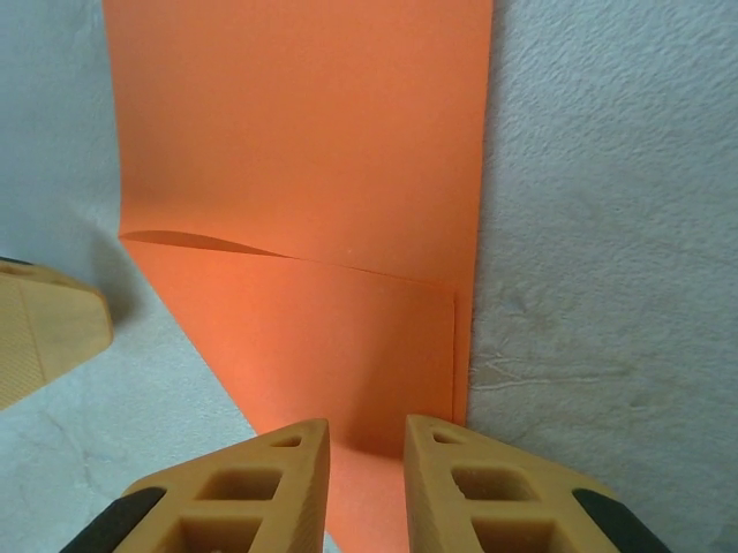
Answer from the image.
> Fingertips to the paper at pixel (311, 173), what's the distance? (in inches)
2.2 inches
